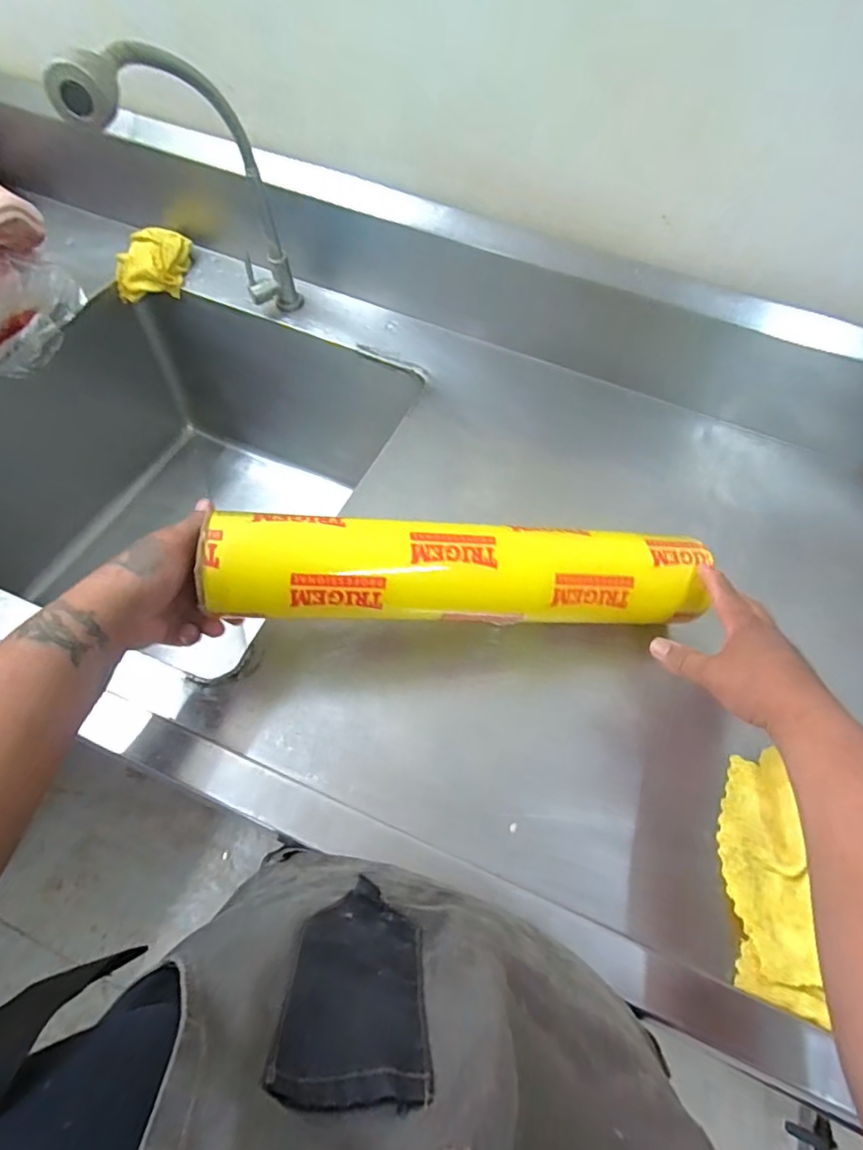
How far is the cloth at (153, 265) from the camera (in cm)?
83.1
